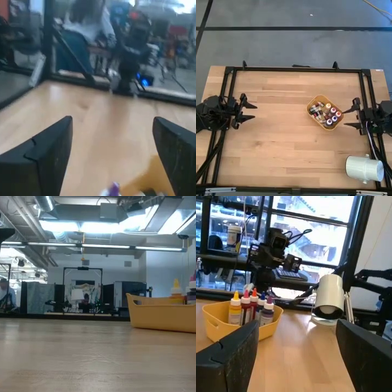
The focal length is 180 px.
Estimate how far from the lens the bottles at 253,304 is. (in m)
About 0.52 m.
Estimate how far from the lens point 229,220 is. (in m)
About 2.77 m.
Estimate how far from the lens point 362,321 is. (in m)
About 0.83 m.
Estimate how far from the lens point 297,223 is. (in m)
About 3.21 m.
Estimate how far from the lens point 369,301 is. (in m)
About 3.35 m.
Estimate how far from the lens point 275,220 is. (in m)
About 3.12 m.
